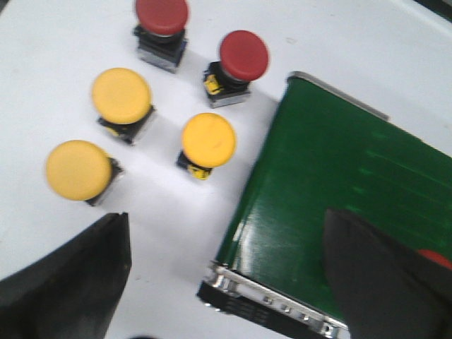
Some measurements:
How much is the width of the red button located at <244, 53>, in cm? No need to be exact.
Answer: About 4 cm across.
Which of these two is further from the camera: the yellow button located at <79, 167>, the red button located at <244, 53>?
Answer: The red button is the more distant one.
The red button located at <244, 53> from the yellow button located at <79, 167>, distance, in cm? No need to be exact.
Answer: Straight line: 14 cm.
